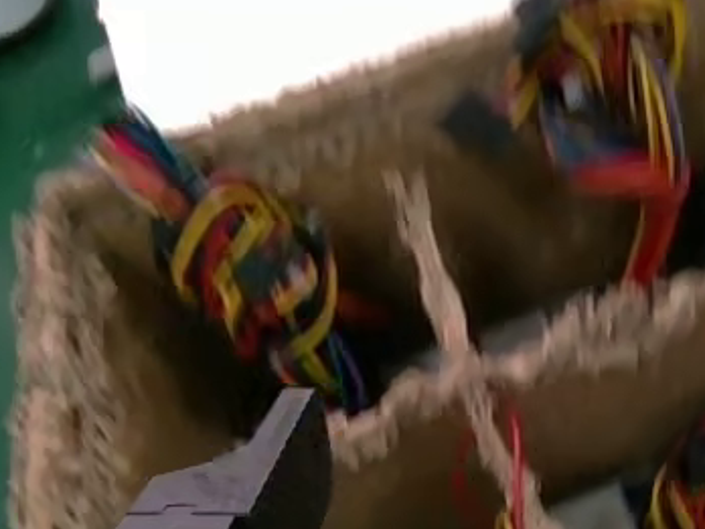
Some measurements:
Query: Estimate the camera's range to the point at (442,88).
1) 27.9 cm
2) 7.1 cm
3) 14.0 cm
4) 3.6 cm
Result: 1)
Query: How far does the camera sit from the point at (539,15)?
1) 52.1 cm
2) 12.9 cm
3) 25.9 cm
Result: 3)
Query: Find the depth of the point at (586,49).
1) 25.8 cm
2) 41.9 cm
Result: 1)
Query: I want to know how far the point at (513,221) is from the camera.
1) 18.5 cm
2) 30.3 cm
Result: 2)
